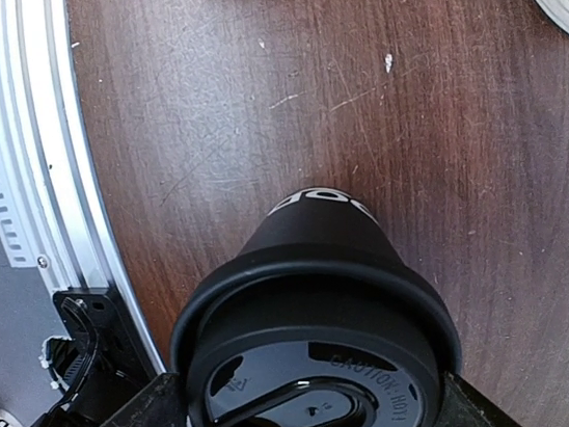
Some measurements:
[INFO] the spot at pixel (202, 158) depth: 7.5 inches
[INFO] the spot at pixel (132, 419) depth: 2.7 inches
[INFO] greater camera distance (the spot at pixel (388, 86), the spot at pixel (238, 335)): the spot at pixel (388, 86)
